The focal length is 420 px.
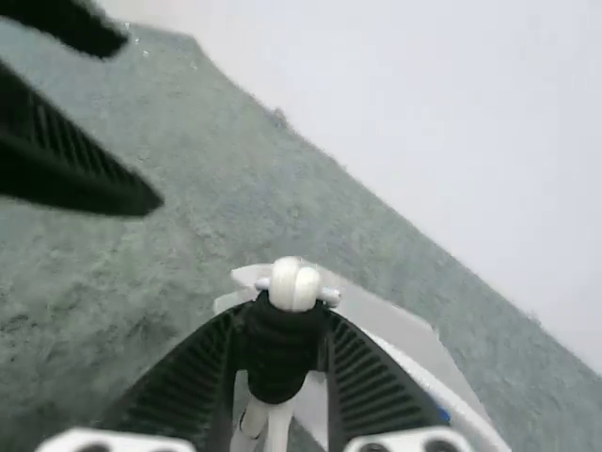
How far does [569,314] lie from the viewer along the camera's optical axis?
1.370ft

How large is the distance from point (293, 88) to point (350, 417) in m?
0.520

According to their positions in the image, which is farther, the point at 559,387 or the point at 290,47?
the point at 290,47

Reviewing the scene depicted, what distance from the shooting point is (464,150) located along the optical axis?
448 millimetres

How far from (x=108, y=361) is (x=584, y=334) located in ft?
1.372

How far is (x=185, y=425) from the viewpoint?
3.16 inches

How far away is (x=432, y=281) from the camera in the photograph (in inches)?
16.57

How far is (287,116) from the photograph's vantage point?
22.48 inches

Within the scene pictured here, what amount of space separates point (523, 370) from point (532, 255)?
11.6 centimetres

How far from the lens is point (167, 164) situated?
1.311 ft

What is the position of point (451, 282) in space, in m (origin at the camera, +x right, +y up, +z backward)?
(0.144, -0.057, -0.434)

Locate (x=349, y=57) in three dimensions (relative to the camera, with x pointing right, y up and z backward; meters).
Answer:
(0.046, 0.200, -0.505)

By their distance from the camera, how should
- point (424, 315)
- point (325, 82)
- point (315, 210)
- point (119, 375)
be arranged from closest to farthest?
1. point (119, 375)
2. point (424, 315)
3. point (315, 210)
4. point (325, 82)

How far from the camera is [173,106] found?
19.29 inches

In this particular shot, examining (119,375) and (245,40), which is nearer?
(119,375)

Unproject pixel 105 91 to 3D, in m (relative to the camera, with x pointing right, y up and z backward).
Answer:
(-0.219, 0.144, -0.455)

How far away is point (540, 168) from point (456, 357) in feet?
0.659

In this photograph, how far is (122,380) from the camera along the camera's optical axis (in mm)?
227

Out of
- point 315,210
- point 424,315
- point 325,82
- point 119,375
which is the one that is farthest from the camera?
point 325,82

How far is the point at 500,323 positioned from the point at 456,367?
0.337 ft

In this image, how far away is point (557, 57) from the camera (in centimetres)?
38.8

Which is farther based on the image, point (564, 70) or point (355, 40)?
point (355, 40)

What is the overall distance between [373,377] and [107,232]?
0.862 feet
